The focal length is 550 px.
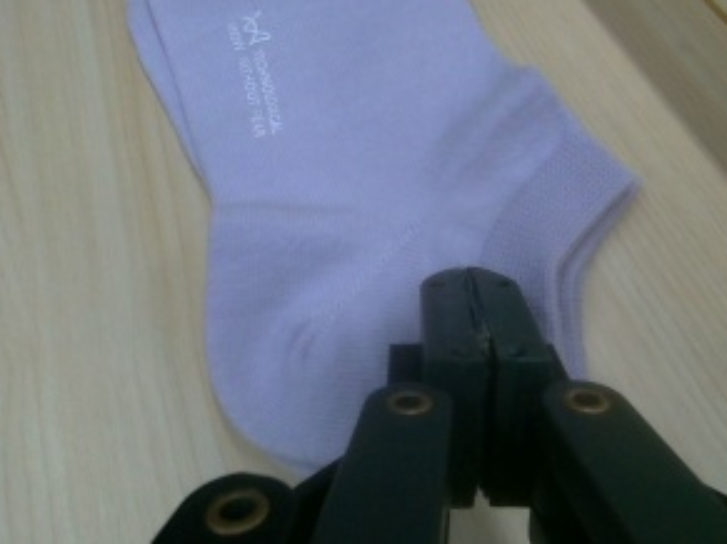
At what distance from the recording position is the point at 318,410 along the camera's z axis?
9.4 centimetres

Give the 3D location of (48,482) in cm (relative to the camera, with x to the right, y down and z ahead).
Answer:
(-6.2, 4.2, 11.3)

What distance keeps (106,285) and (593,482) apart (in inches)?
4.51

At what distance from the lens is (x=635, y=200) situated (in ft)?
0.406

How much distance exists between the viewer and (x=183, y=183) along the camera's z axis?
140 millimetres

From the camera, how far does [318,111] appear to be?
0.143m

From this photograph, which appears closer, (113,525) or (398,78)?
(113,525)

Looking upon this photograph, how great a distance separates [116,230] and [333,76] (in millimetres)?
67

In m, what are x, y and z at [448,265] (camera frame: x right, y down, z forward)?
(0.017, -0.001, 0.104)

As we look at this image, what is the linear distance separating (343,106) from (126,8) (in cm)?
7.8

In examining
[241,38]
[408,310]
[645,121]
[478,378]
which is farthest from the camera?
[241,38]

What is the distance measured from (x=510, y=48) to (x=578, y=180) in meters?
0.048

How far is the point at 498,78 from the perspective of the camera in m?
0.140

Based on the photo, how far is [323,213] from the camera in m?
0.120

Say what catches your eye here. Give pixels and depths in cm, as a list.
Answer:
- sock [363,188]: 12.1 cm

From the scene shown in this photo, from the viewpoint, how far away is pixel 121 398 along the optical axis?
0.389ft

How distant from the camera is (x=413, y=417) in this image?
0.064 meters
